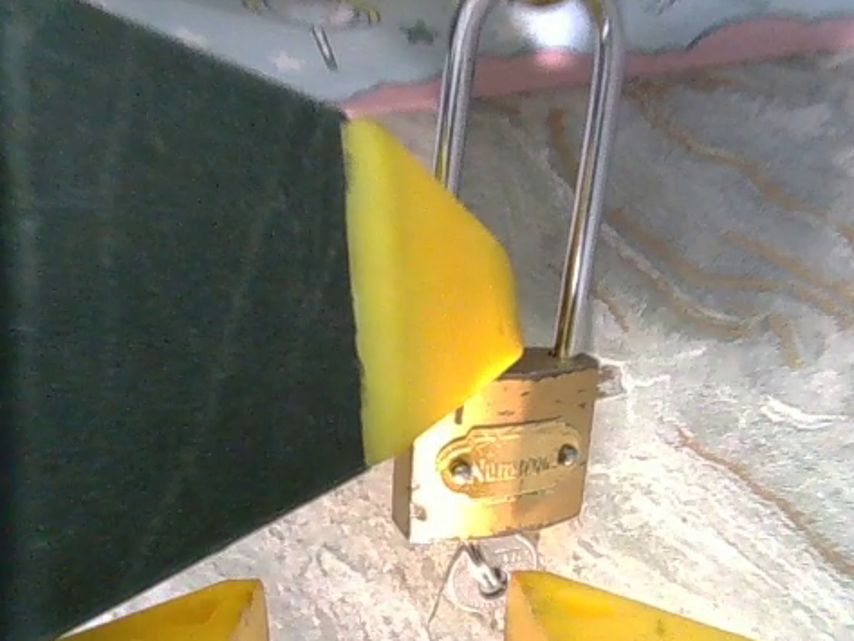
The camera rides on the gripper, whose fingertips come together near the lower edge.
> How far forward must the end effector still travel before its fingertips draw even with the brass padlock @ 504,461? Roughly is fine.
approx. 1 centimetre
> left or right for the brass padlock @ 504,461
right
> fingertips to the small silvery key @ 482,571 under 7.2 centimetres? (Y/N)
Y
